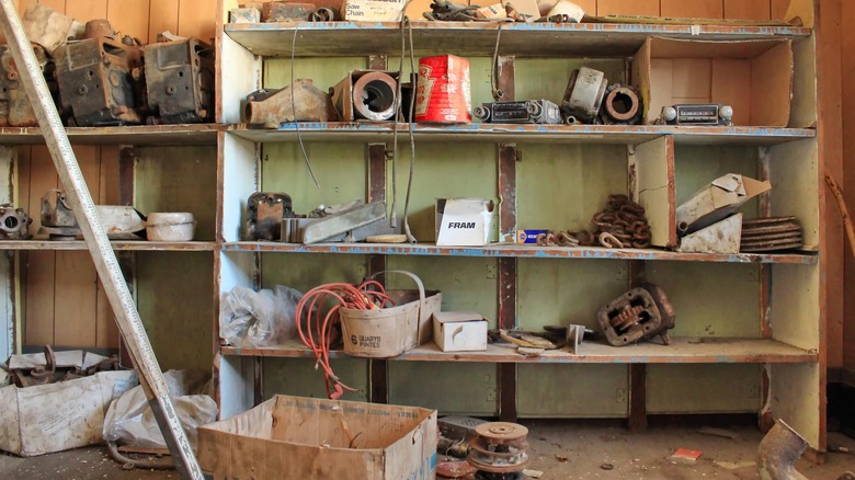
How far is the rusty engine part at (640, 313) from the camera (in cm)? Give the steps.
Edge pixels: (597, 314), (675, 314)
Real span ≈ 35.6 cm
Span in pixels = 675 - 597 = 78 px
Focal length ≈ 570 px
Depth = focal length * real span / span in pixels = 570 * 35.6 / 78 = 260.2 cm
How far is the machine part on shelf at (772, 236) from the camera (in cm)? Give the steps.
Edge pixels: (741, 236), (803, 232)
Real span ≈ 27.8 cm
Span in pixels = sqrt((803 - 741)^2 + (236 - 232)^2) = 62 px
Depth = focal length * real span / span in pixels = 570 * 27.8 / 62 = 255.6 cm
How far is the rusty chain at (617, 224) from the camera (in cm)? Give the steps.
Edge pixels: (590, 233), (651, 233)
Real span ≈ 28.6 cm
Span in pixels = 651 - 590 = 61 px
Depth = focal length * real span / span in pixels = 570 * 28.6 / 61 = 267.2 cm
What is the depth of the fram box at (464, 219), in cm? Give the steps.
Edge pixels: (435, 222), (492, 222)
Real span ≈ 24.9 cm
Span in pixels = 492 - 435 = 57 px
Depth = focal length * real span / span in pixels = 570 * 24.9 / 57 = 249.0 cm
